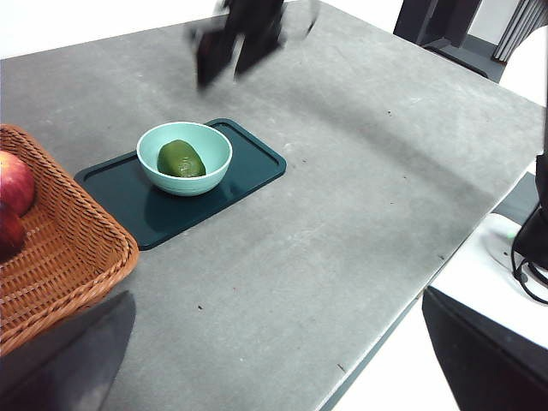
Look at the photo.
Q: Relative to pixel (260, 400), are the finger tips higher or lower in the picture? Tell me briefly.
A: The finger tips are higher in the picture.
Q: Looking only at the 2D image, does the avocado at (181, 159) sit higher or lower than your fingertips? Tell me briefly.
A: The avocado at (181, 159) is higher in the 2D image.
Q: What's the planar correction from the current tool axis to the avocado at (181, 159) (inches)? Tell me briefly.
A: Go 5.2in to the left and 2.0in down.
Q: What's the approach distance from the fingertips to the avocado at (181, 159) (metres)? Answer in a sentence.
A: Projected onto the approach axis, the distance from the fingertips to the avocado at (181, 159) comes to 0.398m.
